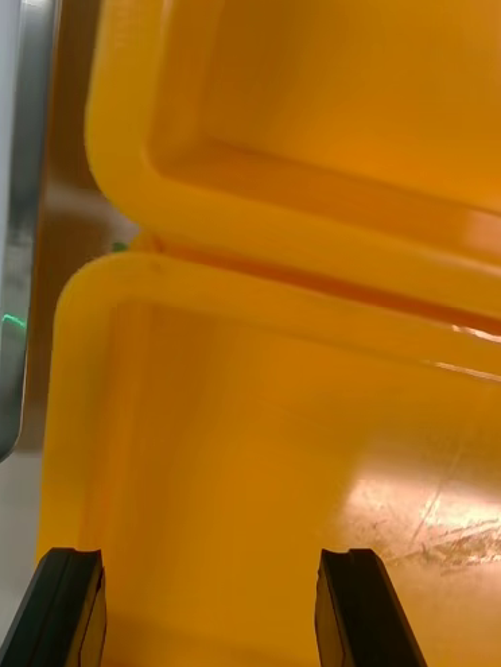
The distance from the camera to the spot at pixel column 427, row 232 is 6.2 in.
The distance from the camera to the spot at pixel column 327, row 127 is 7.5 in.
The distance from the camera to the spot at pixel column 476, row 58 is 7.1 in.
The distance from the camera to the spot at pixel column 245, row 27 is 7.0 in.
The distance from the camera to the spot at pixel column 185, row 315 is 8.9 in.
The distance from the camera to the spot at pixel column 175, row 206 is 5.5 in.
